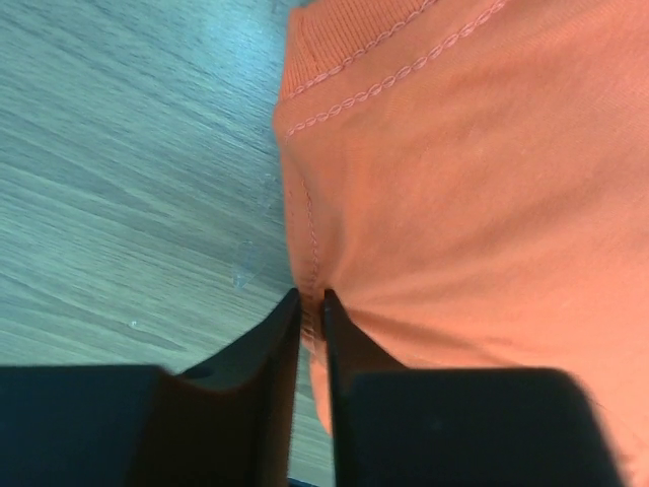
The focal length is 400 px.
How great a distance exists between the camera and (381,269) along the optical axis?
0.14m

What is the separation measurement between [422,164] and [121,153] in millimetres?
93

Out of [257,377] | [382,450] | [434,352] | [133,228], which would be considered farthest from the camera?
[434,352]

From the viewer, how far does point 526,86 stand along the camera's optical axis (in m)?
0.10

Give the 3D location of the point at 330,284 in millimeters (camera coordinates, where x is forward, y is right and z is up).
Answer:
(144, 1, -13)

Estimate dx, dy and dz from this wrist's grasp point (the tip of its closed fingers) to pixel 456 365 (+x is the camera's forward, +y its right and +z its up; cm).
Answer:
(2.0, 6.1, -3.4)

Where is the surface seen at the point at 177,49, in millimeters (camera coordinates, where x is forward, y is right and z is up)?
(102, -39, 52)

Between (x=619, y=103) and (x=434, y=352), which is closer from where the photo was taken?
(x=619, y=103)

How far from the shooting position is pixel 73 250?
0.15m

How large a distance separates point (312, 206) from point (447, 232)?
0.148ft

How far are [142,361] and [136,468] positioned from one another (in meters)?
0.19

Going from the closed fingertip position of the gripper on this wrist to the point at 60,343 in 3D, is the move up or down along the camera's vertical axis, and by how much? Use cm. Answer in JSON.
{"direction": "down", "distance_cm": 3.1}

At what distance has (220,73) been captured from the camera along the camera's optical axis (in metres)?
0.10

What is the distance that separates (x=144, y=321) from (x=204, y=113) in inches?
4.19

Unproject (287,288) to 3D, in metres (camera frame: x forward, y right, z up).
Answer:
(0.153, -0.015, -0.015)

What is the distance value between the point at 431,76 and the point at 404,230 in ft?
0.16

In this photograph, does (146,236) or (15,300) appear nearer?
(146,236)

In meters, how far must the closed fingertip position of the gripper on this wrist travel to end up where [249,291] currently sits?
0.03

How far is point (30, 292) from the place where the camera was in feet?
0.56

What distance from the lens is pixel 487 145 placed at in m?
0.11

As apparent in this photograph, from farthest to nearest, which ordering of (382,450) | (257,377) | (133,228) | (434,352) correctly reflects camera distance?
1. (434,352)
2. (133,228)
3. (257,377)
4. (382,450)

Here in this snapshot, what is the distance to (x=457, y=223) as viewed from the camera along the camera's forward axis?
5.05 inches

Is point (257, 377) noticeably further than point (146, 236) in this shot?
No

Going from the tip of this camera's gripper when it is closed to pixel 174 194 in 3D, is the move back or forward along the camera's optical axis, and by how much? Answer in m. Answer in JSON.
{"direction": "back", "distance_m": 0.019}

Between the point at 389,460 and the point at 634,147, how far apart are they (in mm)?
122

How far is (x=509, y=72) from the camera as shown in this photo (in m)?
0.10

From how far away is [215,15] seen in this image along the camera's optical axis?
3.77 inches
